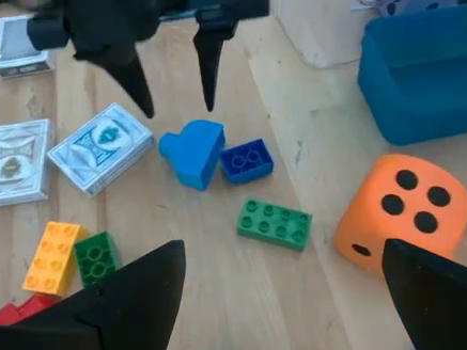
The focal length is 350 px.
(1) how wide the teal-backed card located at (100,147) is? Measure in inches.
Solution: About 3.6 inches.
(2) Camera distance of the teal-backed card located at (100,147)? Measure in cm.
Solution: Close to 35.6 centimetres.
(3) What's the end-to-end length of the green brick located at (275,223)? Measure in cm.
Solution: Around 6.5 centimetres, longest side.
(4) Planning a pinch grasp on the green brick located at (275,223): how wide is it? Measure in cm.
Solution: 3.5 centimetres
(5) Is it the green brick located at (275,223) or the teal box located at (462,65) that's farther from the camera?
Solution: The teal box is the farther one.
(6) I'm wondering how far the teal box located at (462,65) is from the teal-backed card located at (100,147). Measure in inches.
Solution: Just about 16.9 inches.
